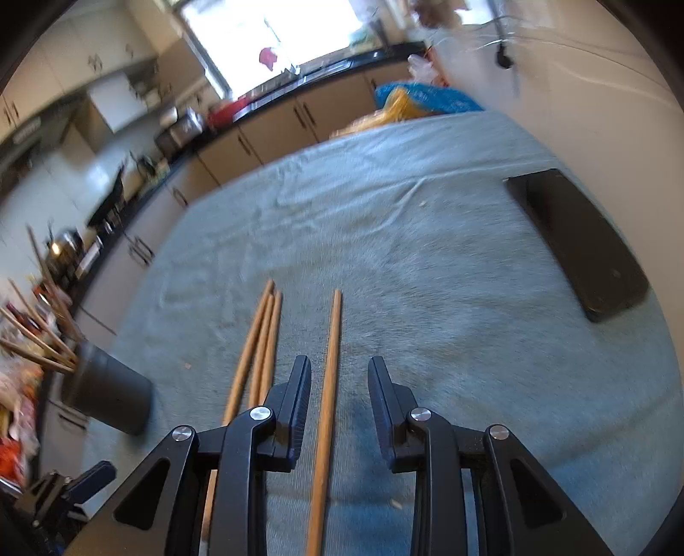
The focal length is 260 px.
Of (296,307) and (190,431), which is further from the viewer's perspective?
(296,307)

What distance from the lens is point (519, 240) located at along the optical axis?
0.169m

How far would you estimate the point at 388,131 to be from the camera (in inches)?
14.52

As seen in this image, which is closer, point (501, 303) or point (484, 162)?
point (501, 303)

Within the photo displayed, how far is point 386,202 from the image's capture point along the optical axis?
0.837 feet

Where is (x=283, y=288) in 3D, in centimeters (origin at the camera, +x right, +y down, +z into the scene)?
(-4.9, -0.6, 23.8)

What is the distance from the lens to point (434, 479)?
0.050m

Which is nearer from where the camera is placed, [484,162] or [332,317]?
[332,317]

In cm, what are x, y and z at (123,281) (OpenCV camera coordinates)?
(-91.5, -6.0, 84.7)

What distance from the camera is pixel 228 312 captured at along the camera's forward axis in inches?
9.82

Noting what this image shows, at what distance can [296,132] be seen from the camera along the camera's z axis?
1216 mm

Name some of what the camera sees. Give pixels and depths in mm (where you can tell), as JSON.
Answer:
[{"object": "single chopstick", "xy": [328, 385], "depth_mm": 163}, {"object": "dark utensil holder", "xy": [107, 393]}, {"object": "black phone", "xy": [577, 240]}]

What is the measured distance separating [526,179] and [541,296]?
0.136 m

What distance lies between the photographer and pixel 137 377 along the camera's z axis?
0.217m

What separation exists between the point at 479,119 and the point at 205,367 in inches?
19.87

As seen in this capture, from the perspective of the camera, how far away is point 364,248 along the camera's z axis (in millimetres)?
228

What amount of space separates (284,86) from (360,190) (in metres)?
1.714

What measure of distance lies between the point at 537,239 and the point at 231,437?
0.233m
